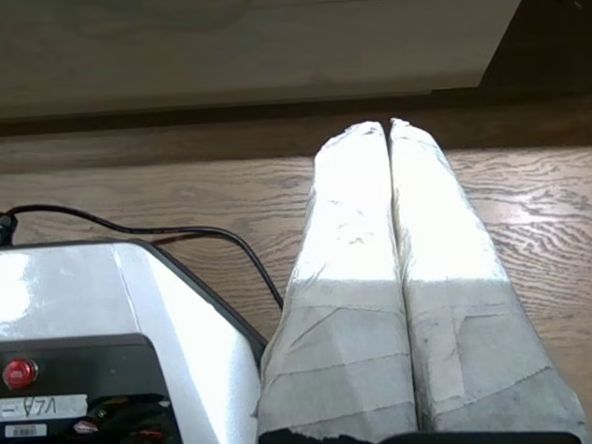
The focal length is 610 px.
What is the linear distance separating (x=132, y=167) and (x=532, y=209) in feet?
1.863

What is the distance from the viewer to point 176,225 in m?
0.871

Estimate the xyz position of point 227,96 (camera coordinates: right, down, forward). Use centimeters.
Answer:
(-9.0, -16.9, 81.4)

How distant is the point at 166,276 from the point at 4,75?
340 mm

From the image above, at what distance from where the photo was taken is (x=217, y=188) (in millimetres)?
872

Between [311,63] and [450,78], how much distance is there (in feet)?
0.615

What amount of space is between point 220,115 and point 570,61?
512 millimetres

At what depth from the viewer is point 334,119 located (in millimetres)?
864

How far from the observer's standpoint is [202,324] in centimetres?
60.1

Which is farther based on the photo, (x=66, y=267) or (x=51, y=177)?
(x=51, y=177)

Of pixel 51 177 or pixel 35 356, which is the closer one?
pixel 35 356

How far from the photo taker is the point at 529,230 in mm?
808

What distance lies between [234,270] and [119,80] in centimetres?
29.3

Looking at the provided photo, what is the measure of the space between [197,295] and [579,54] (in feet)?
2.084

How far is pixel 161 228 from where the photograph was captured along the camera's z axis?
34.35 inches

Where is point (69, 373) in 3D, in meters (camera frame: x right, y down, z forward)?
(-0.213, 0.142, 0.602)

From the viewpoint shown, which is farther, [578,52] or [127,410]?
[578,52]

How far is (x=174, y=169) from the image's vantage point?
0.883m

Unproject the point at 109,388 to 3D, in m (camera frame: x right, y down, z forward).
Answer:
(-0.174, 0.155, 0.595)

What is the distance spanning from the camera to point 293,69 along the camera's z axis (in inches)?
29.23

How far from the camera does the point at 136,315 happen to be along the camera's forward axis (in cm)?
60.1
